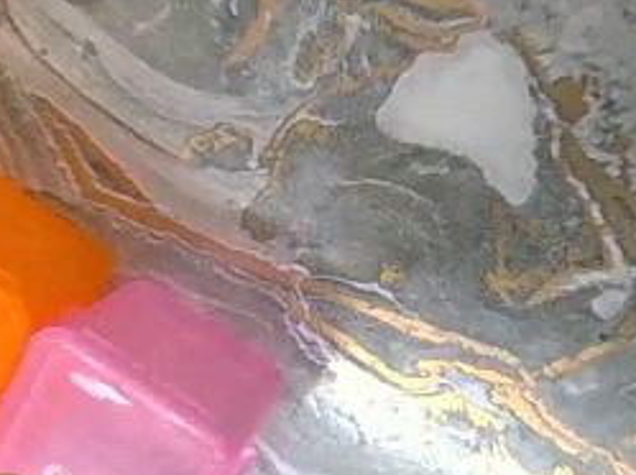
width (the white fleck at x=461, y=100): 18 mm
distance camera to the white fleck at x=461, y=100: 124 mm
